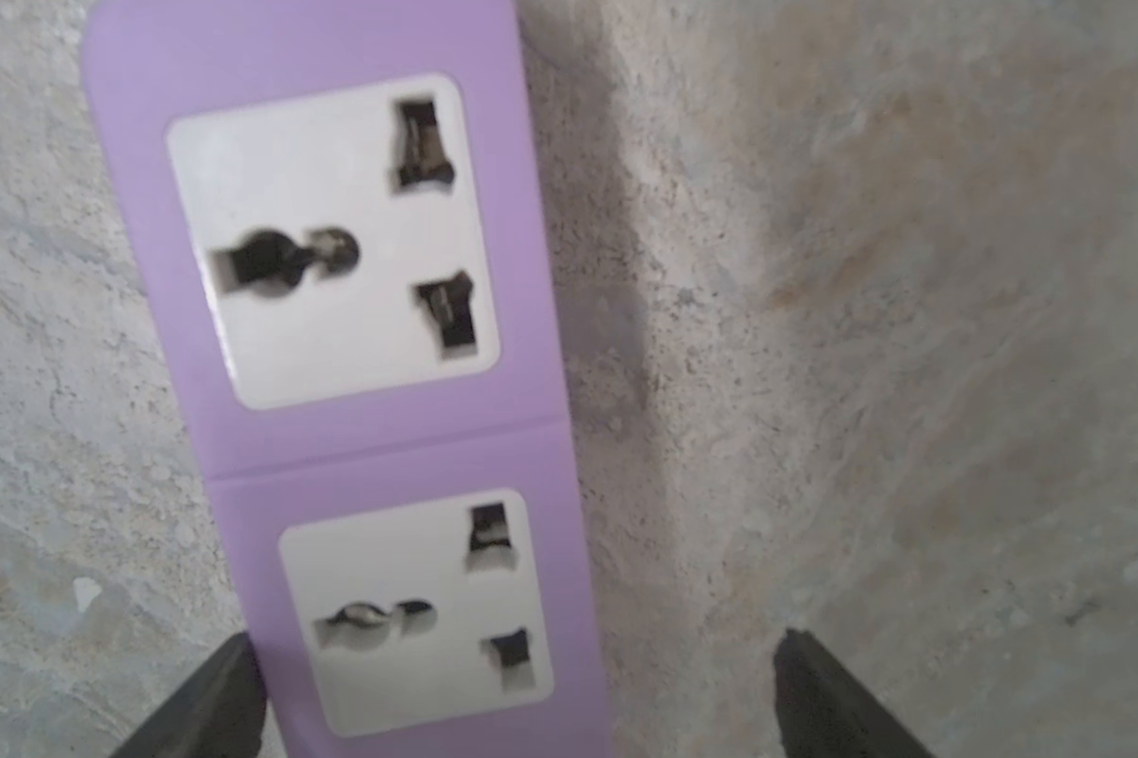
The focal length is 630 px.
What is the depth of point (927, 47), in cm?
10.8
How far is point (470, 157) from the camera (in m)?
0.07
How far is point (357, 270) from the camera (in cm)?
7.2
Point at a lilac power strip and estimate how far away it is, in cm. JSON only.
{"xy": [371, 399], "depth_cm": 7.6}
